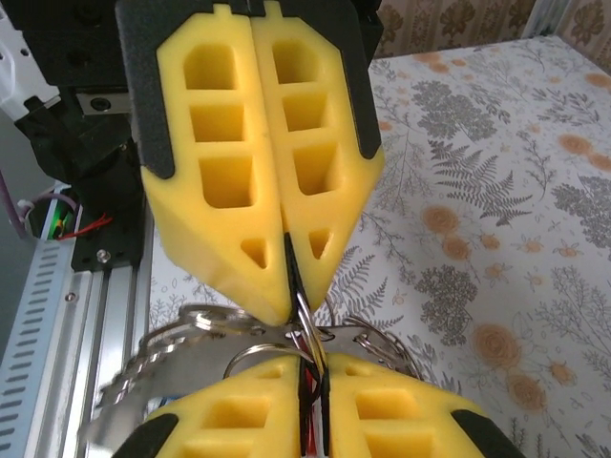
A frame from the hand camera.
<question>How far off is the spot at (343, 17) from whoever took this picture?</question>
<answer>approximately 8.5 centimetres</answer>
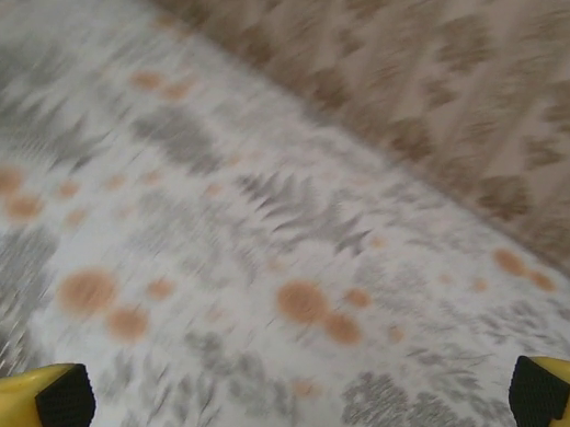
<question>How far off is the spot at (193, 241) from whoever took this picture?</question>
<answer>approximately 39.4 centimetres</answer>
